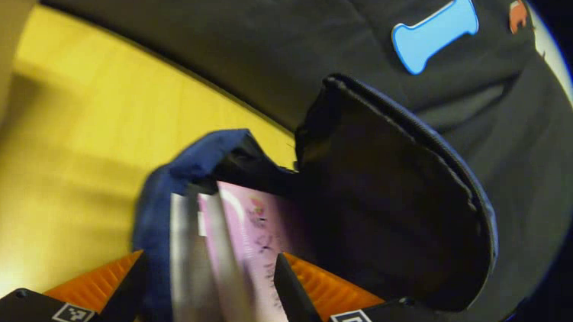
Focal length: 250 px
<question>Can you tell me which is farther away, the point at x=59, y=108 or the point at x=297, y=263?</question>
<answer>the point at x=59, y=108</answer>
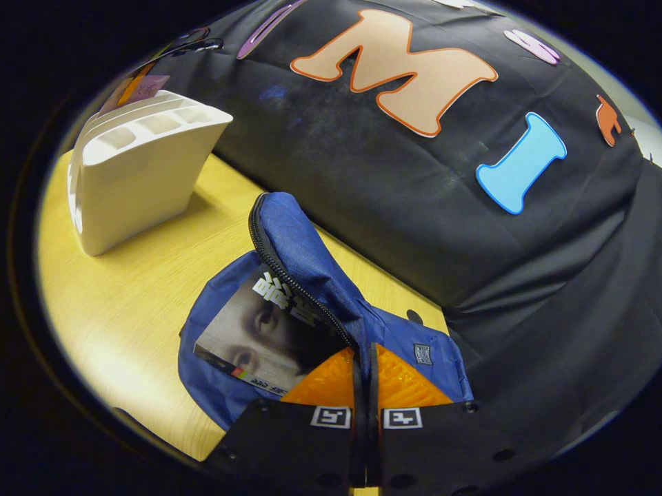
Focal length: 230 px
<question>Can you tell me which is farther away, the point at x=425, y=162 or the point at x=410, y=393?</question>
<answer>the point at x=425, y=162</answer>
